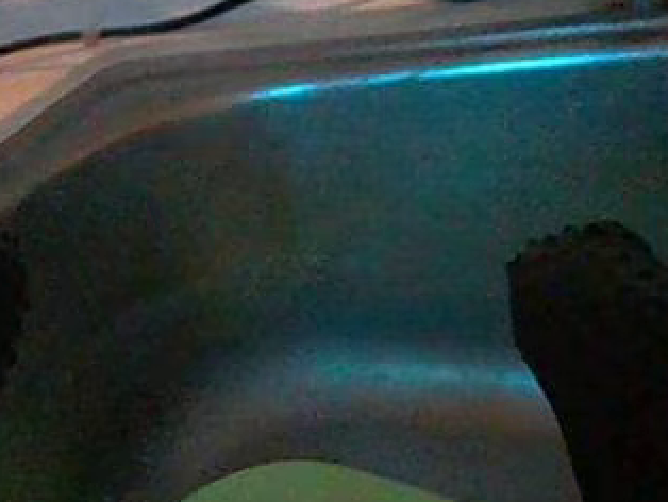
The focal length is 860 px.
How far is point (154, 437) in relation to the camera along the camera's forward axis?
389 mm

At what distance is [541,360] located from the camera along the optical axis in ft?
0.331

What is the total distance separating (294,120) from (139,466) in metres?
0.170

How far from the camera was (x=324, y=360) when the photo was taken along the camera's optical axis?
0.418 metres

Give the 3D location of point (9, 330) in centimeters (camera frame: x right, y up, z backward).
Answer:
(-3.6, -0.9, -9.1)

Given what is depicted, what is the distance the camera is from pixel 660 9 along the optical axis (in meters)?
0.352

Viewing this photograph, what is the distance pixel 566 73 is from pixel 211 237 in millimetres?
167

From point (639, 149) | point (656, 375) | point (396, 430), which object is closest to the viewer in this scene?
point (656, 375)

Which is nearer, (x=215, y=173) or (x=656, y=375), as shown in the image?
(x=656, y=375)

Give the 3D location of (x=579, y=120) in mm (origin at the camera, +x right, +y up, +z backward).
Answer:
(96, 52, -350)

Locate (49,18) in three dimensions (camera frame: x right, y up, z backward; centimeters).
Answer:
(-17.5, 14.3, -50.1)

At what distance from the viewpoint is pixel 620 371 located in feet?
0.282

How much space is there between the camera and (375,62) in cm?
37.5

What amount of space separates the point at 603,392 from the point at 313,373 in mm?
334

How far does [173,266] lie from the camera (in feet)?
1.275

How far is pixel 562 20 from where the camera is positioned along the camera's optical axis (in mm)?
360

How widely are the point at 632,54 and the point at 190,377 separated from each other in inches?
9.27

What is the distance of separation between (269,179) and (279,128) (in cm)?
2.4

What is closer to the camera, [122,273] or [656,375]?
[656,375]

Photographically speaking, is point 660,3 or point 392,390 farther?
point 392,390

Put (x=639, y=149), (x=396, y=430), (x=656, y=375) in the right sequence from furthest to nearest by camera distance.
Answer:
(x=396, y=430), (x=639, y=149), (x=656, y=375)

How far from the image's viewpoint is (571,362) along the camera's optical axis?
0.095 meters

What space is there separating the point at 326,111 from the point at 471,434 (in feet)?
0.515
